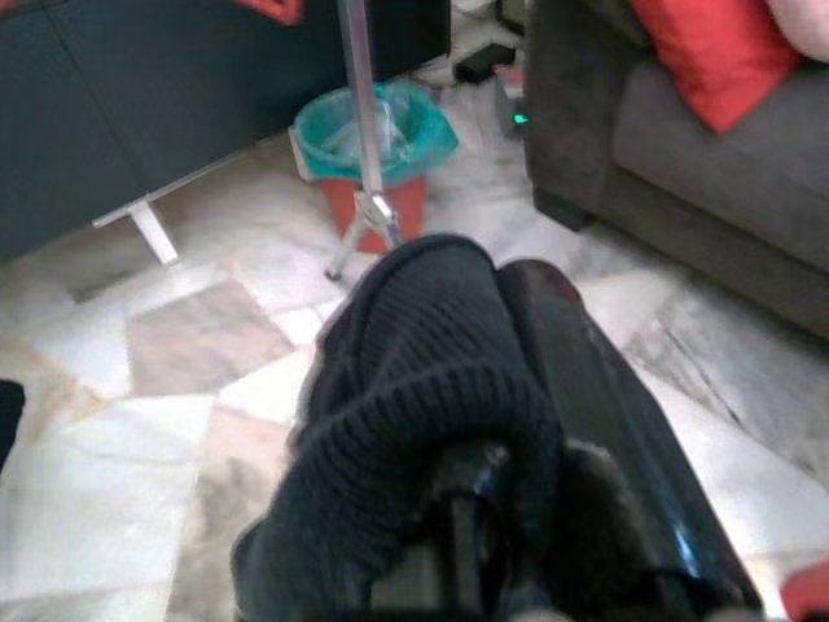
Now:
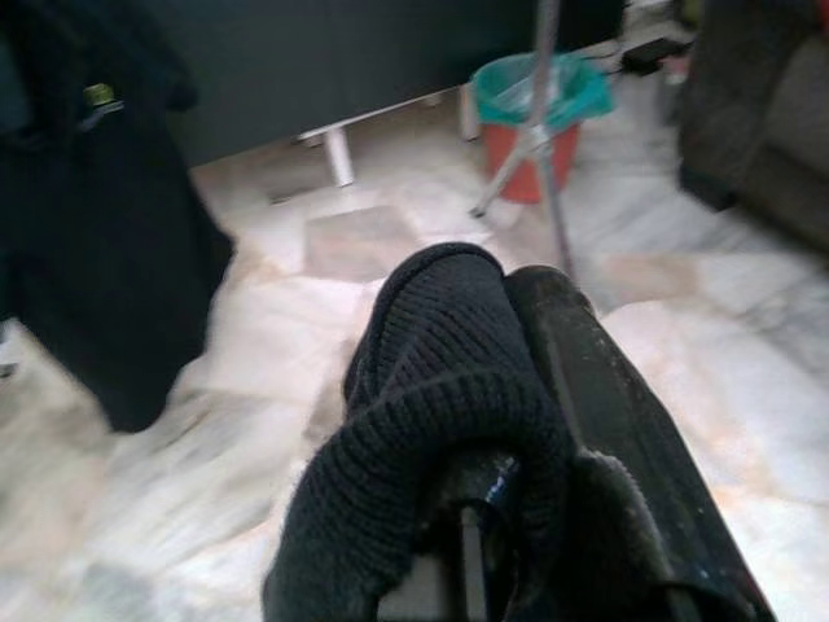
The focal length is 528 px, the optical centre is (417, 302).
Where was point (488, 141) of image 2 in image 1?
[330, 193]
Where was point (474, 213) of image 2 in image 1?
[330, 276]
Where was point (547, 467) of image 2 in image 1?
on the gripper
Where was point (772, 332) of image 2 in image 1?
[657, 362]
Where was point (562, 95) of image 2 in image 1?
[400, 136]
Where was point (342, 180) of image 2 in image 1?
[165, 257]
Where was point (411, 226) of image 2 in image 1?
[259, 304]
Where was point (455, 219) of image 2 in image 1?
[310, 286]
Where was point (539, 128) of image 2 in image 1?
[380, 198]
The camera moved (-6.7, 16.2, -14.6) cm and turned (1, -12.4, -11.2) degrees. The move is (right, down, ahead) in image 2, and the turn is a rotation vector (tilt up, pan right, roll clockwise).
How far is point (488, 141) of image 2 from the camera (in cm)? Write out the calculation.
Match in image 1: (330, 193)
Lens distortion: small
With the camera's turn undone = (330, 193) rotated by (-1, 12.4, 11.2) degrees = (466, 200)
Parallax in y = 200 - 141 = 59 px
Pixels from centre = 200 - 302 = -102 px
Depth = (focal length * move down - pixels from centre * move ahead) / parallax = (528 * 16.2 - (-102) * (-14.6)) / 59 = (8553.6 - 1489.2) / 59 = 7064.4 / 59 = 119.7 cm
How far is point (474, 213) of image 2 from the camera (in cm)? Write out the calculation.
Match in image 1: (330, 276)
Lens distortion: small
With the camera's turn undone = (330, 276) rotated by (-1, 12.4, 11.2) degrees = (450, 280)
Parallax in y = 280 - 213 = 67 px
Pixels from centre = 280 - 302 = -22 px
Depth = (focal length * move down - pixels from centre * move ahead) / parallax = (528 * 16.2 - (-22) * (-14.6)) / 67 = (8553.6 - 321.2) / 67 = 8232.4 / 67 = 122.9 cm
